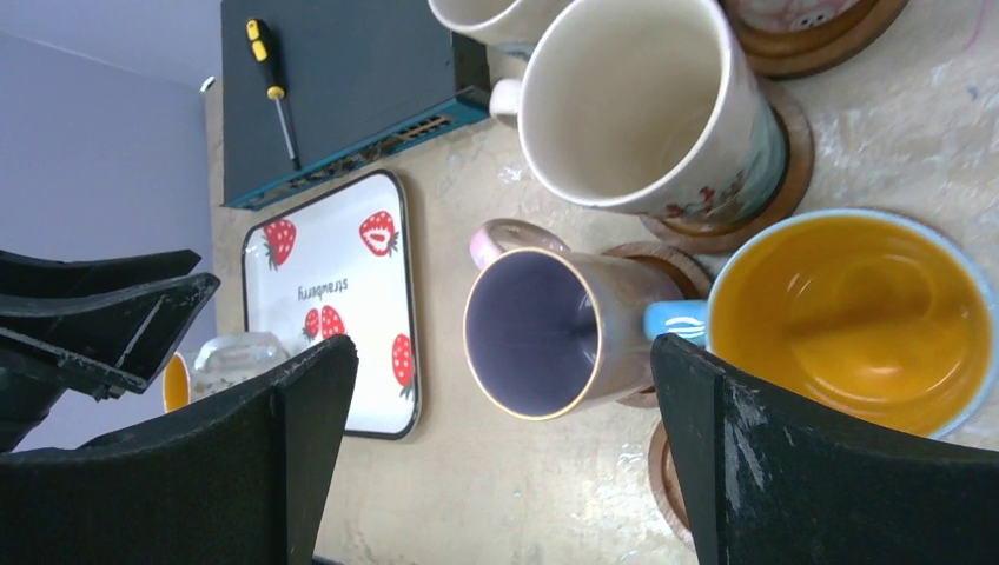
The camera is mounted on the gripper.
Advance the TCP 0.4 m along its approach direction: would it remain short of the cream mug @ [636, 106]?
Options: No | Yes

No

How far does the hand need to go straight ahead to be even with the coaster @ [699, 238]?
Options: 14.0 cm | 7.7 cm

14.0 cm

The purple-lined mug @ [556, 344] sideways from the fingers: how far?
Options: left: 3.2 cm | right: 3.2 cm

right: 3.2 cm

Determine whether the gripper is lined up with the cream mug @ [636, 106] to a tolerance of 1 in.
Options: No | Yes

No

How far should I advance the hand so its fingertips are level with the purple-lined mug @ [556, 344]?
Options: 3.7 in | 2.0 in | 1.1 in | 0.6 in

3.7 in

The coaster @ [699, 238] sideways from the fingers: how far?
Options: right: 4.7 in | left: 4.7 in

right: 4.7 in

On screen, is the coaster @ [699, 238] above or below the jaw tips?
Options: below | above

above

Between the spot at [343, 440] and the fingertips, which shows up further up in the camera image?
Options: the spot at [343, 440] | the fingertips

the fingertips

